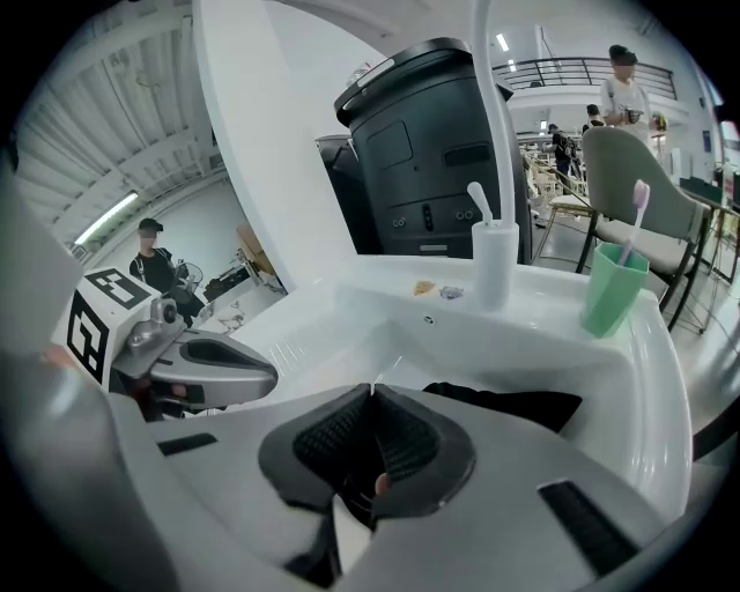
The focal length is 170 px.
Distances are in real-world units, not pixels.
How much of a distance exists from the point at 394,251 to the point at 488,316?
52.2cm

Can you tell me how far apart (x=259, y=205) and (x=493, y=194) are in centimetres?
60.2

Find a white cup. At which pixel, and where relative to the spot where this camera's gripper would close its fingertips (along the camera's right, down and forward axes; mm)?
[494,263], offset (150, -93, 73)

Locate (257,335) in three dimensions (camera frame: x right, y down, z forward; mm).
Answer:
(-287, 97, 382)

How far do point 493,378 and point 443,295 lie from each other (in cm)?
16.3

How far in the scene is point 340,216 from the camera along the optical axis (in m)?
0.53

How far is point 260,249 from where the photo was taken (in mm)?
1240

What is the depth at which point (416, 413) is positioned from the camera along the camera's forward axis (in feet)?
0.21

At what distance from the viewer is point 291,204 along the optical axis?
0.42 m

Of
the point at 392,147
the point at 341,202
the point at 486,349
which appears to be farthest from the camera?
the point at 341,202

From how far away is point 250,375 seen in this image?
0.12 meters

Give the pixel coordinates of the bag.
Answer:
[516,408]

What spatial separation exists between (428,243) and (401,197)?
181mm

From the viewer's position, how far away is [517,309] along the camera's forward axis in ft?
0.66

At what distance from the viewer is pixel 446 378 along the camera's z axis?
302 mm

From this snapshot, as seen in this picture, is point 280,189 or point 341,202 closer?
point 280,189

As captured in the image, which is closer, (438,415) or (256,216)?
(438,415)

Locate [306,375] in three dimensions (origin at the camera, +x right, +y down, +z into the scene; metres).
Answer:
(-0.111, 0.131, 0.268)

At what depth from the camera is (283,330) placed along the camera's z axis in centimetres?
40.6
